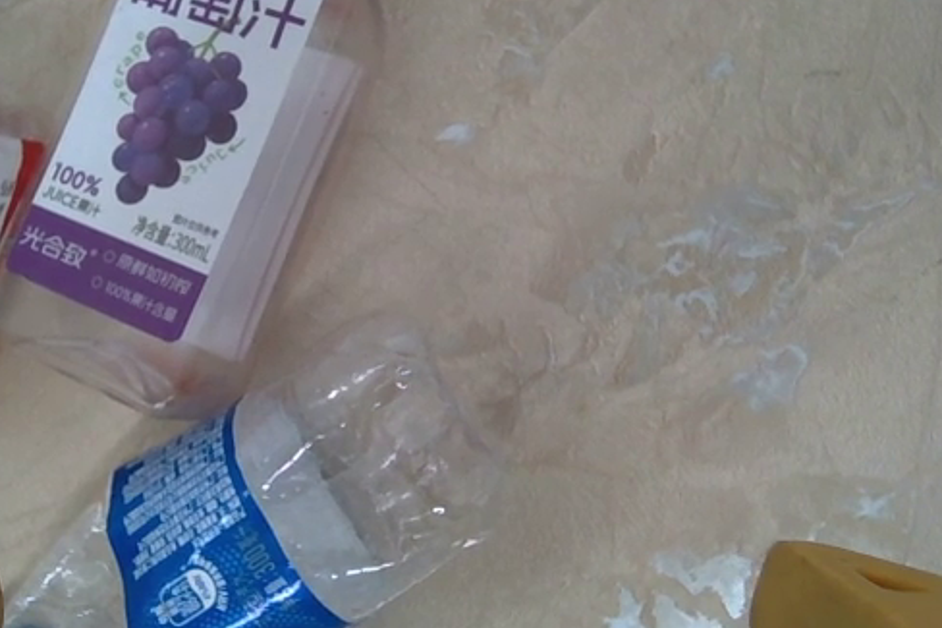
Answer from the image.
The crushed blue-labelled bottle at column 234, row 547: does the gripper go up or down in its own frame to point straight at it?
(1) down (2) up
(1)
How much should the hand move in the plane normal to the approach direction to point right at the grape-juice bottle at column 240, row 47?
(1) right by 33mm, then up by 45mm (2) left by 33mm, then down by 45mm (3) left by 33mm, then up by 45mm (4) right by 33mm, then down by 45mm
(3)
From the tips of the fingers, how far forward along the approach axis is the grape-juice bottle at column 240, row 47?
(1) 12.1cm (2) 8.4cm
(1)
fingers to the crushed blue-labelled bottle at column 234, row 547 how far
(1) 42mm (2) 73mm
(2)
